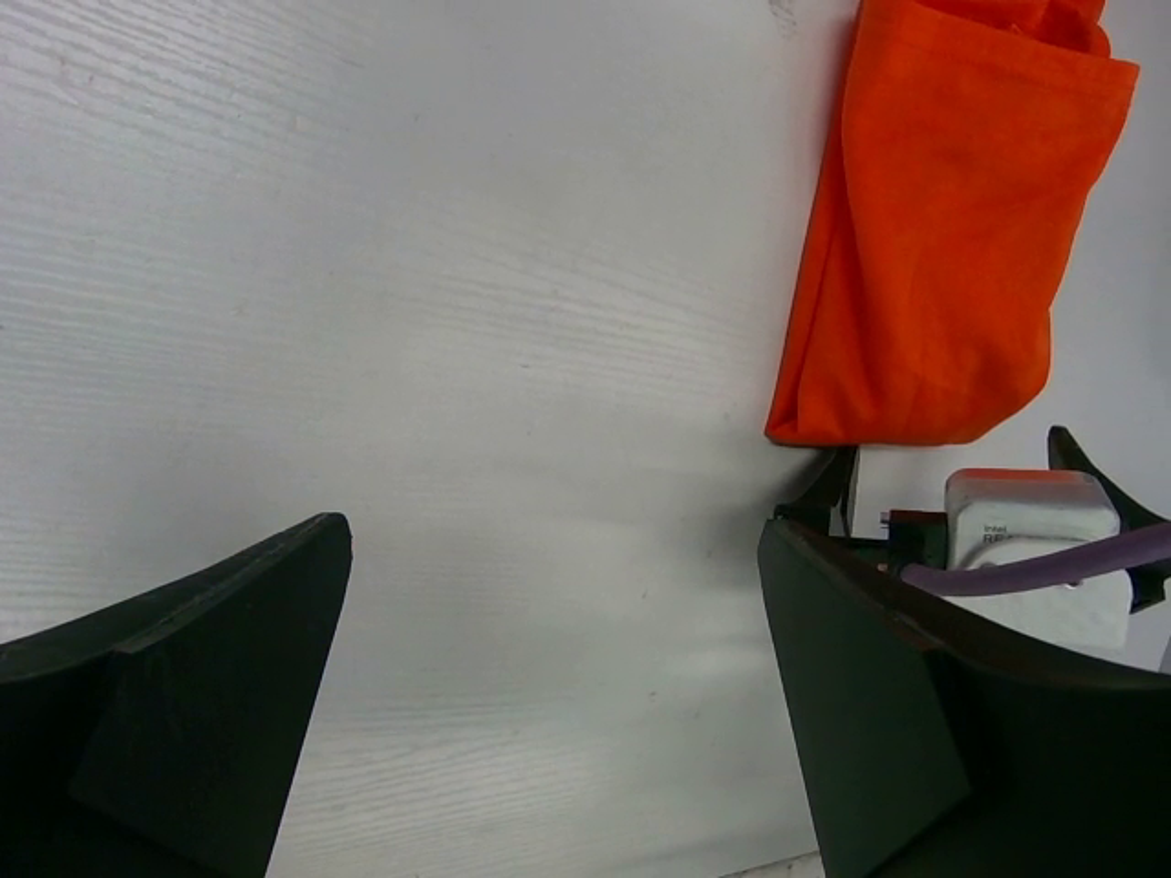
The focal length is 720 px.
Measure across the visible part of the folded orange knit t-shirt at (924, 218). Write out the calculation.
True size ≈ 12.6 cm
Opposite edges: (814, 196), (1071, 249)
Apparent size = √((1071 − 814)² + (249 − 196)²) = 262 px
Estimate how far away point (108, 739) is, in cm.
7.5
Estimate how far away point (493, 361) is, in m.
0.269
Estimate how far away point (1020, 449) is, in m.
0.460
